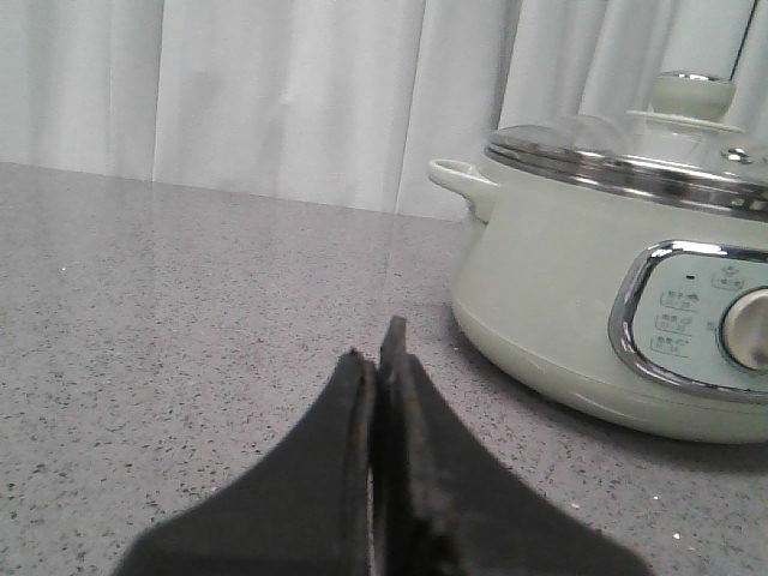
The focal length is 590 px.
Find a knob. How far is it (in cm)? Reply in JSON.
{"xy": [745, 323], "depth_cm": 27.1}
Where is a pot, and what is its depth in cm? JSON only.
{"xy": [609, 285], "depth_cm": 29.4}
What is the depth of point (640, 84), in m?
0.767
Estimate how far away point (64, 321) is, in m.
0.364
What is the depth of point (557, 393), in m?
0.324
